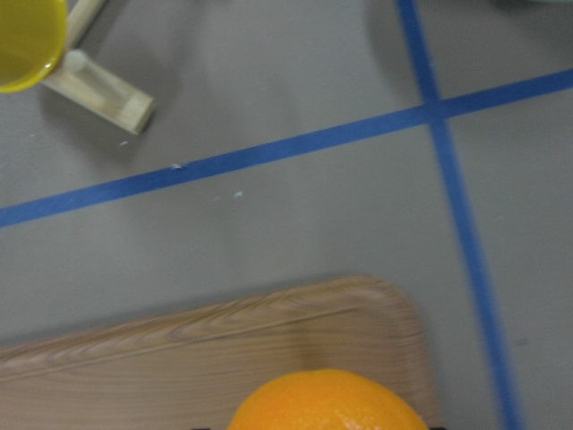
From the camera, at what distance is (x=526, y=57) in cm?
21.8

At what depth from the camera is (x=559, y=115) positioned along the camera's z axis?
21.4 cm

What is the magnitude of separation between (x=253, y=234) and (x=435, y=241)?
9.2cm

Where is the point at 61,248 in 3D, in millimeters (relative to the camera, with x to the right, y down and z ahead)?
(-117, 16, 215)

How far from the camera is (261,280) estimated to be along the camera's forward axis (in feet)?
0.69

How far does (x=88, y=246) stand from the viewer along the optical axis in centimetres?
21.5

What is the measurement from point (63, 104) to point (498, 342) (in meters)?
0.26

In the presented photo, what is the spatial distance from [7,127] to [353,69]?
187 mm

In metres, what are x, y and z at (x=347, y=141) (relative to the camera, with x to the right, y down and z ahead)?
(0.032, -0.039, 0.215)

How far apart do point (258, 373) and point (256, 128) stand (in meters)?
0.12

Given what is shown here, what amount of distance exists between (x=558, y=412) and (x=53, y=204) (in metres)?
0.27

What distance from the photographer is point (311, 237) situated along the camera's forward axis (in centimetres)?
21.1

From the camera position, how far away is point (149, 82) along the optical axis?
0.725ft

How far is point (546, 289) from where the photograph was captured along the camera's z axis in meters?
0.20

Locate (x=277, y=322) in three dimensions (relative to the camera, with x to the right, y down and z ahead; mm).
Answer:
(-4, 50, 195)

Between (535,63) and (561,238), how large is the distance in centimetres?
9.3

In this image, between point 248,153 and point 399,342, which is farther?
point 248,153

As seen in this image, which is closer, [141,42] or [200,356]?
[200,356]

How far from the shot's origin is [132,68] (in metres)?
0.22

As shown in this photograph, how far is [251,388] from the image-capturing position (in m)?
0.19
